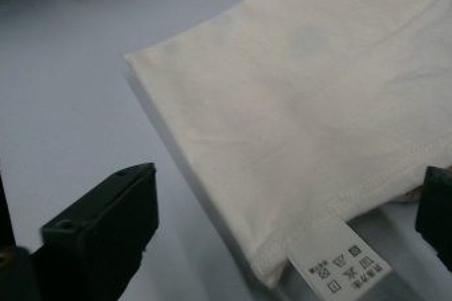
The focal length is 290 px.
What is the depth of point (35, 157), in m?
0.146
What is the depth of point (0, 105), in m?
0.168
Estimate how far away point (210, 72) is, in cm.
14.7
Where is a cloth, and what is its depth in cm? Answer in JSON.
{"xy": [323, 92], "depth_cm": 13.1}
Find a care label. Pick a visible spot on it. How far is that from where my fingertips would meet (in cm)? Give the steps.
Where the fingertips would meet: at (280, 169), depth ≈ 11.2 cm
Care label: at (339, 264), depth ≈ 7.7 cm
Forward = object depth − fingertip depth = 7.7 − 11.2 = -3.5 cm
Right of the fingertips ≈ 1.3 cm
Down from the fingertips ≈ 2.3 cm
Total distance = √(forward² + right² + down²) = √((-3.5)² + 1.3² + 2.3²) = 4.4 cm
